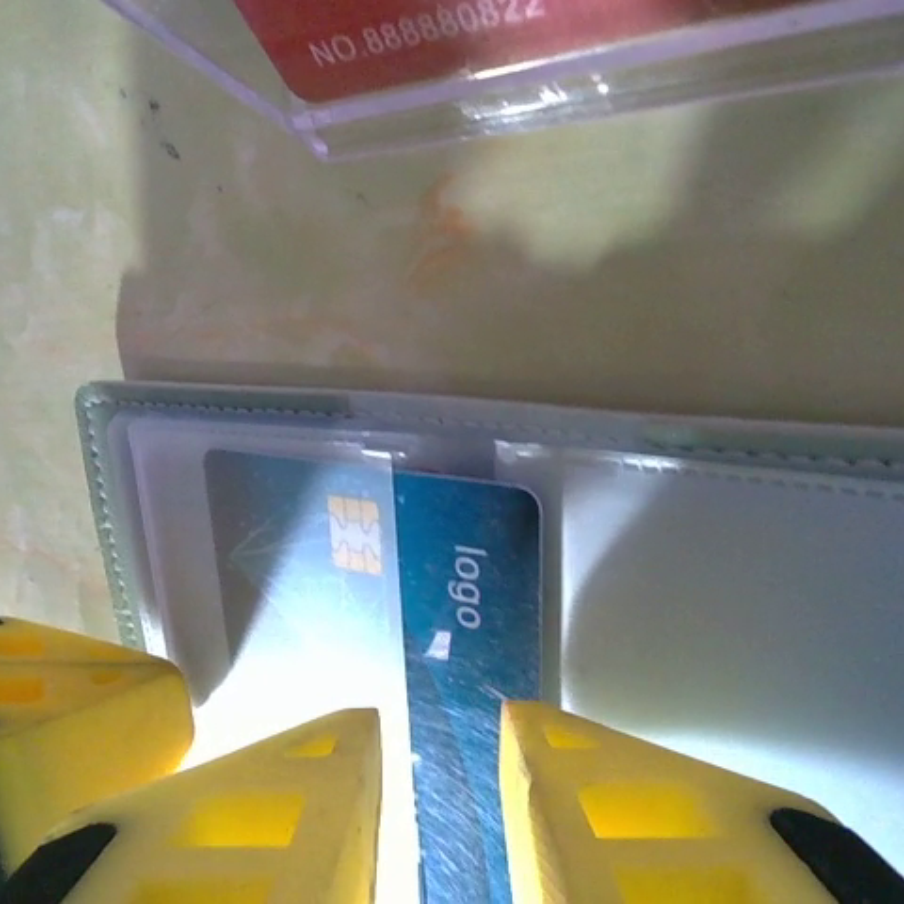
planar TCP move to the red credit card at 336,48:
1.2 cm left, 7.9 cm up
fingertips to the blue credit card at 370,537 along approach axis:
1.9 cm
pre-approach fingertip alignment for the card holder at 784,601:
3.8 cm right, 2.3 cm up
left/right shift for the blue credit card at 370,537:
1.0 cm left
the red credit card at 336,48 approach-axis distance ahead of gripper:
2.0 cm
